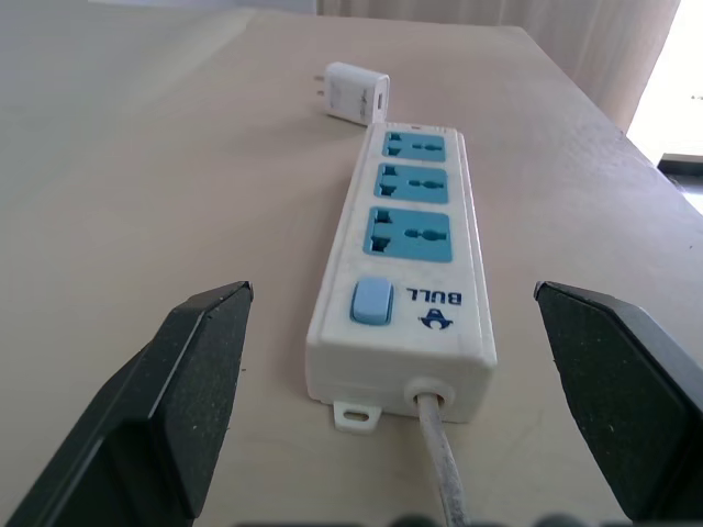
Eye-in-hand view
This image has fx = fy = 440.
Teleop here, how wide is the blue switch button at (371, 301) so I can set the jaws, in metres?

0.012 m

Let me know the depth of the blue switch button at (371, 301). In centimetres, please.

13.5 cm

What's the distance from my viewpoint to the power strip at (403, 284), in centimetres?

14.5 cm

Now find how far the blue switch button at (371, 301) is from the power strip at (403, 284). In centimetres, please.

1.6 cm

